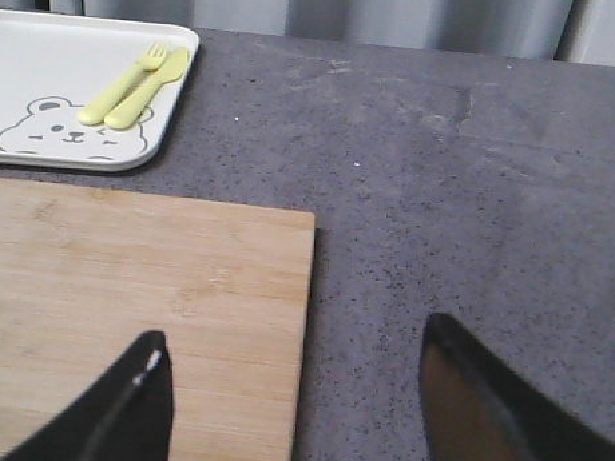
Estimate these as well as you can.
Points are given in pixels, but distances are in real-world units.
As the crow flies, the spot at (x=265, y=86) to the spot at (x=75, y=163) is 21.1cm.
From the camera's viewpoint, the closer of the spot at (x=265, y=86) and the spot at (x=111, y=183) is the spot at (x=111, y=183).
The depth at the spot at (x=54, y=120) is 52.7cm.
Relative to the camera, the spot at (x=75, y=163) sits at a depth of 47.3cm.
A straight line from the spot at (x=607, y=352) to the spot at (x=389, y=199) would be 17.4cm long.
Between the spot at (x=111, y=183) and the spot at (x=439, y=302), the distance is 24.4cm.
